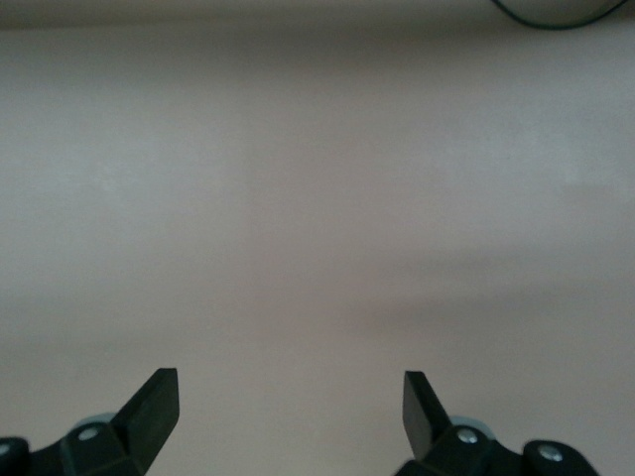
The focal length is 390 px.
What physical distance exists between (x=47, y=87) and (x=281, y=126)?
1.068 feet

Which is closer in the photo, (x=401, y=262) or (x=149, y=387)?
(x=149, y=387)

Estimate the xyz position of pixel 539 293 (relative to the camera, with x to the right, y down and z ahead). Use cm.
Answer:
(33.2, 8.1, 57.8)

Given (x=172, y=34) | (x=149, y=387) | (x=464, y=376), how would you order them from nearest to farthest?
(x=149, y=387)
(x=172, y=34)
(x=464, y=376)

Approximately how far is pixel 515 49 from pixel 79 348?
2.512ft

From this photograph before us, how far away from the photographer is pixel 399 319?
57.2 cm

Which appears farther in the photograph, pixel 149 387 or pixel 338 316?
pixel 338 316

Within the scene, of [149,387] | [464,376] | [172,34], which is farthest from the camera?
[464,376]

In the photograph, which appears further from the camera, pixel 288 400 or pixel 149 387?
pixel 288 400

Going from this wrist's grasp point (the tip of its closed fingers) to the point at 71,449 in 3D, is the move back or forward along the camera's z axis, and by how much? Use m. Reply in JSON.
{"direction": "back", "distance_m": 0.064}

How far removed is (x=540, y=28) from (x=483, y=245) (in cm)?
32.1

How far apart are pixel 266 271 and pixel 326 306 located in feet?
0.34

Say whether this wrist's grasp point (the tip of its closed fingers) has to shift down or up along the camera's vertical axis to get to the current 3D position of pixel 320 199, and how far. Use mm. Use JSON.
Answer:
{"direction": "up", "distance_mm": 117}

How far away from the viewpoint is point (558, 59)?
54.9 centimetres

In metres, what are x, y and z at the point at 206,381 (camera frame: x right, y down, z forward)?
(-0.168, 0.211, 0.569)

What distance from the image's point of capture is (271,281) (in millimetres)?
560

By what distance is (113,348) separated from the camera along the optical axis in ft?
1.83

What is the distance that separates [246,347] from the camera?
1.859 ft

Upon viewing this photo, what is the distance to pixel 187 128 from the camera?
1.760 ft

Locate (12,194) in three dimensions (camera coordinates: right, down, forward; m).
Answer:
(-0.432, -0.063, 0.534)

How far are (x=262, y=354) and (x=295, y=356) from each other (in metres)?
0.05

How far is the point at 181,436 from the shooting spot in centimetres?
57.4

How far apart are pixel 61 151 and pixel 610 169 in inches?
31.34

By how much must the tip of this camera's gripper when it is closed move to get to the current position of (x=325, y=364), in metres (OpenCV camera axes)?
(0.020, 0.127, 0.410)

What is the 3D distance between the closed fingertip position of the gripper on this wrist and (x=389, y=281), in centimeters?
41.9

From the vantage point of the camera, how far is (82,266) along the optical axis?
1.793 feet

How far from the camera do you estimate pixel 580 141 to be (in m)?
0.56
